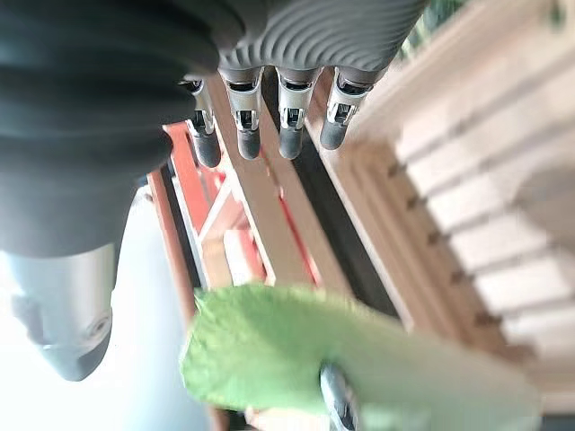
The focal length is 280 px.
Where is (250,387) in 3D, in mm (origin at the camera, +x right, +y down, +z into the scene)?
(-12, 79, 142)

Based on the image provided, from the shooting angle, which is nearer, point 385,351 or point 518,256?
point 385,351

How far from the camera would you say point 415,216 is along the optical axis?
57.5cm

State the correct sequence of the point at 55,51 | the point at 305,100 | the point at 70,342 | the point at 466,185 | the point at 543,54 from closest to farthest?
the point at 55,51
the point at 70,342
the point at 305,100
the point at 543,54
the point at 466,185

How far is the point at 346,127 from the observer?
0.17m

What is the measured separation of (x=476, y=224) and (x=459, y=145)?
142 millimetres

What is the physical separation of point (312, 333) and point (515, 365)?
0.54 meters

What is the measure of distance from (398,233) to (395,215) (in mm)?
39

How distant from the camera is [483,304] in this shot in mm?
491

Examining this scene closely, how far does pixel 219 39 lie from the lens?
0.203ft

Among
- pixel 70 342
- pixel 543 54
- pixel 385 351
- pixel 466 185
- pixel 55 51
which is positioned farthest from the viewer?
pixel 466 185

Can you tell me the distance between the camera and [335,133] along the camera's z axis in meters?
0.17

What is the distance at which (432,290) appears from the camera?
1.790 ft

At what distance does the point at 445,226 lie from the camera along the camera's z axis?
21.00 inches

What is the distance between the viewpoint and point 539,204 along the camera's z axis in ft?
1.43

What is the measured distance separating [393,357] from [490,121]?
528 millimetres

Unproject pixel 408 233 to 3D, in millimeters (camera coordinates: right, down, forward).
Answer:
(273, 10, 582)

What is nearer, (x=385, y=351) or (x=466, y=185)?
(x=385, y=351)

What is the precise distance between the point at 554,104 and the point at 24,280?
0.61m

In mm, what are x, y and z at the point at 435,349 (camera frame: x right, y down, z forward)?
(89, 67, 158)

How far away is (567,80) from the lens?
387 millimetres

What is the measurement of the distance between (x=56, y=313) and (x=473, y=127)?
0.61m

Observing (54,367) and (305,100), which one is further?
(305,100)
